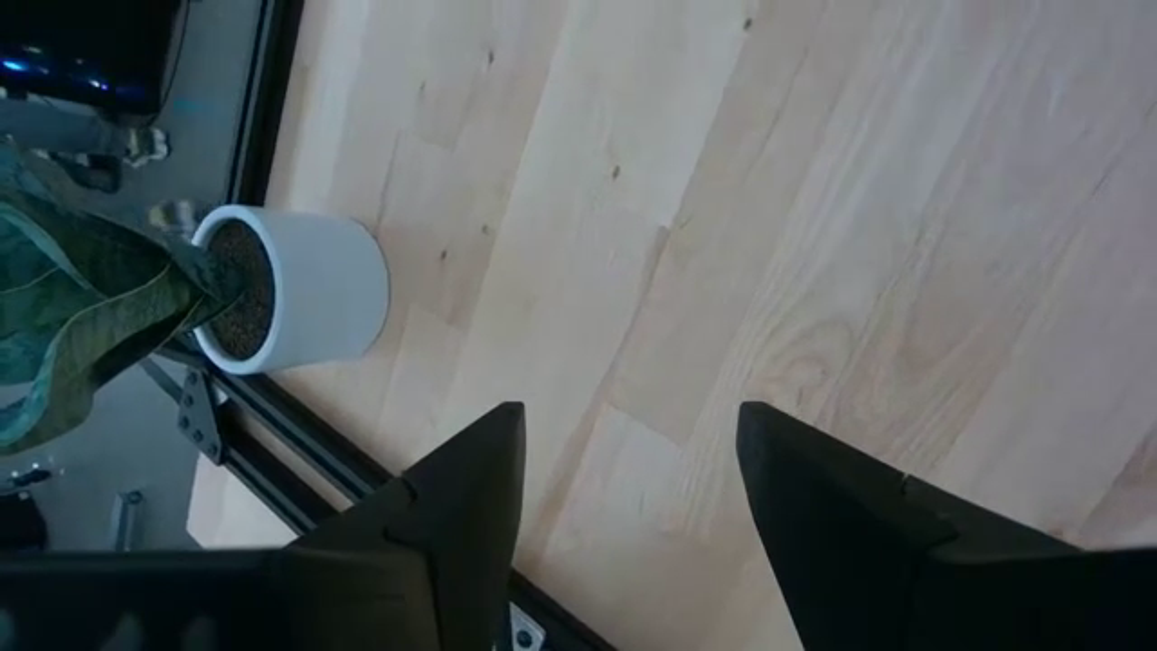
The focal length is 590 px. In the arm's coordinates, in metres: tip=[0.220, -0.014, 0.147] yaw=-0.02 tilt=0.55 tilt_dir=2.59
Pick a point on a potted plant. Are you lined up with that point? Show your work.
Potted plant: pixel (275, 286)
Spot straight below the gripper: (784, 346)
Error right in the image: about -0.245 m
Error up in the image: about 0.027 m
Image right, in the arm's axes = (cos(yaw), sin(yaw)) = (cos(-0.02), sin(-0.02)) = (1.000, -0.020)
Image up, in the arm's axes = (-sin(yaw), cos(yaw)) = (0.020, 1.000)
Move = error right * image right + error up * image up = -0.245 * (1.000, -0.020) + 0.027 * (0.020, 1.000) = (-0.244, 0.032) m
New position = tip + move = (0.220, -0.014) + (-0.244, 0.032) = (-0.024, 0.018) m
Length of the move = sqrt((-0.244)^2 + 0.032^2) = 0.246 m
Lined up (within 0.02 m)? 0.246 >= 0.02, so no
